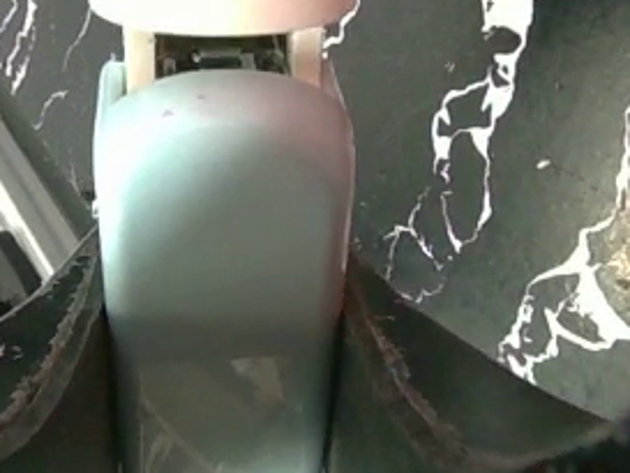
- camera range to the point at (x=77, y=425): 3.8 inches
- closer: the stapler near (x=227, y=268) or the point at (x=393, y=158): the stapler near (x=227, y=268)
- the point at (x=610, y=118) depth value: 8.2 inches
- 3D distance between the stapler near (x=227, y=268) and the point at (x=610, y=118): 5.2 inches
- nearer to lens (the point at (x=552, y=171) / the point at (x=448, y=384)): the point at (x=448, y=384)
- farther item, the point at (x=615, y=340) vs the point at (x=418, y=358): the point at (x=615, y=340)
